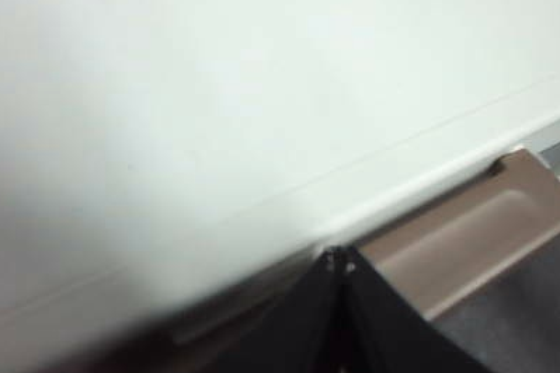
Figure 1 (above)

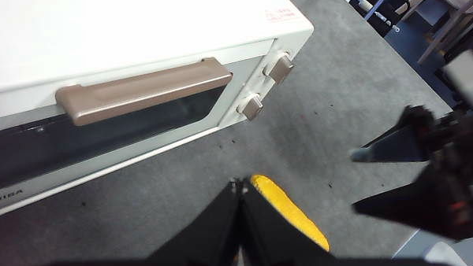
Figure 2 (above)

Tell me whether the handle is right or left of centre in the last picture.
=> left
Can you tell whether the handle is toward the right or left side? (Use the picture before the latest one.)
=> right
